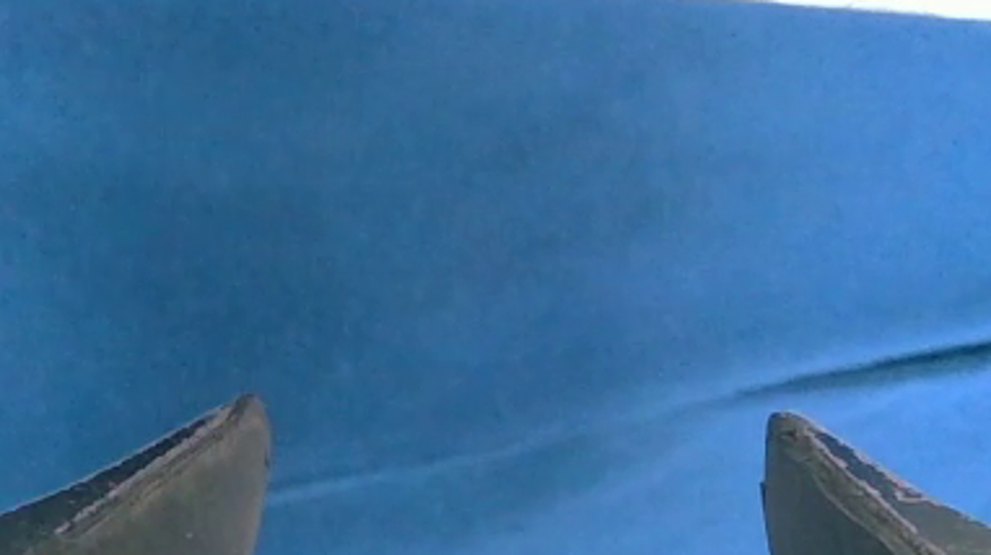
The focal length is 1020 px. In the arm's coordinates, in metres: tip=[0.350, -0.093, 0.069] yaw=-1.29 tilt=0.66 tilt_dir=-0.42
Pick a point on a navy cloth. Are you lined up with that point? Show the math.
Navy cloth: at (522, 245)
Going straight down, the gripper lands at: (393, 300)
Offset right in the picture ≈ 0.027 m
Offset up in the picture ≈ 0.007 m
Picture right, in the arm's axes = (cos(yaw), sin(yaw)) = (cos(-1.29), sin(-1.29)) = (0.277, -0.961)
Picture up, in the arm's axes = (-sin(yaw), cos(yaw)) = (0.961, 0.277)
Move = offset right × picture right + offset up × picture up = 0.027 × (0.277, -0.961) + 0.007 × (0.961, 0.277) = (0.014, -0.024) m
Goal = tip + move = (0.350, -0.093) + (0.014, -0.024) = (0.364, -0.117) m
Length of the move = √(0.014² + (-0.024)²) = 0.028 m
Lined up (within 0.02 m)? 0.028 ≥ 0.02, so no
